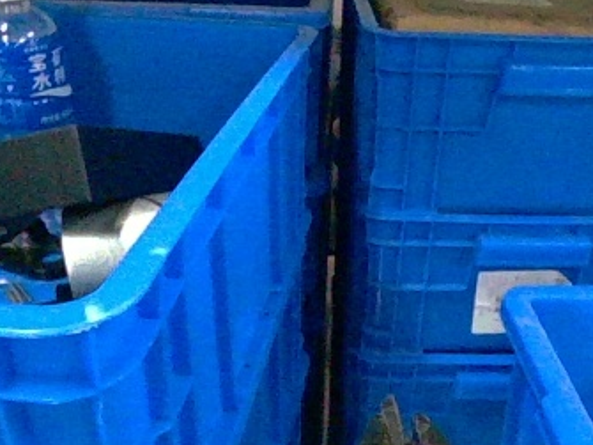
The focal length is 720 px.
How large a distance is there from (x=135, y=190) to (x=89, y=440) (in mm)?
270

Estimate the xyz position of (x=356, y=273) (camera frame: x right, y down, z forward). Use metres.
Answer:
(0.058, 0.050, 0.684)

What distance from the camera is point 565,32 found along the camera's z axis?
1.872 feet

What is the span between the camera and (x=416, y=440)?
9.1cm

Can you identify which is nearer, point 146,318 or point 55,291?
point 146,318

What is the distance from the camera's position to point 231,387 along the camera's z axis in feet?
1.269

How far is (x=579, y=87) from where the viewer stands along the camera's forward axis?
56.7 cm

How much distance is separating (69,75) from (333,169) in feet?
0.839

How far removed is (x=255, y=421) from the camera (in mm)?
465

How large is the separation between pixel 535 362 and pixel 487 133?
249 mm

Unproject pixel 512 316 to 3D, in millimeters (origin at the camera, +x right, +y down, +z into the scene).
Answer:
(138, 60, 446)

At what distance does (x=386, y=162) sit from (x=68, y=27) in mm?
282

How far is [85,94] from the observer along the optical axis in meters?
0.620

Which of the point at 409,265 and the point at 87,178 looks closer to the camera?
the point at 87,178

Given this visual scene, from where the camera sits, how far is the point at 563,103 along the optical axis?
584 mm

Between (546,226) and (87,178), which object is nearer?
(87,178)

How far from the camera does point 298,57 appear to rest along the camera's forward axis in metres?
0.495

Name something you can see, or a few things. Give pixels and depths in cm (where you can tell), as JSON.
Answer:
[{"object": "large crate", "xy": [567, 408], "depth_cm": 36.1}, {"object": "water bottle", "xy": [20, 54]}]
